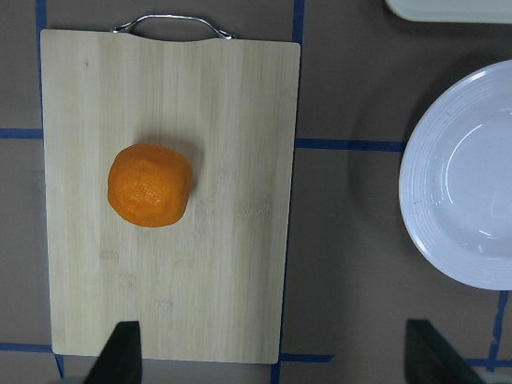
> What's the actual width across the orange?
7.0 centimetres.
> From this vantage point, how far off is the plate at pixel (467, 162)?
42.6 centimetres.
